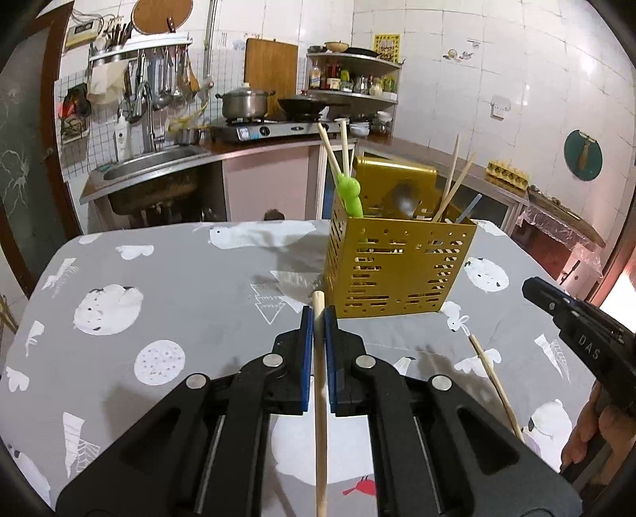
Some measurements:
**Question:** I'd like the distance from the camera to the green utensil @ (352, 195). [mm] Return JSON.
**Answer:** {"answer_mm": 195}

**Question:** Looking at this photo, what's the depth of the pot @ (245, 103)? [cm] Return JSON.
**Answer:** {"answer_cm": 102.0}

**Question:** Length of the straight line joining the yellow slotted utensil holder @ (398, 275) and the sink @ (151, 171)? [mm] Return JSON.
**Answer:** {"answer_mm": 888}

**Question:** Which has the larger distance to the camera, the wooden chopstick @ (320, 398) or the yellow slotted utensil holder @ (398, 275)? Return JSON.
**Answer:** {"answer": "yellow slotted utensil holder"}

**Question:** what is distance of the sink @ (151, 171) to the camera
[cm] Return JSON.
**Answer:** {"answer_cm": 70.9}

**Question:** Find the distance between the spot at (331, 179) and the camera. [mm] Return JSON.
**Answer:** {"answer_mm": 1490}

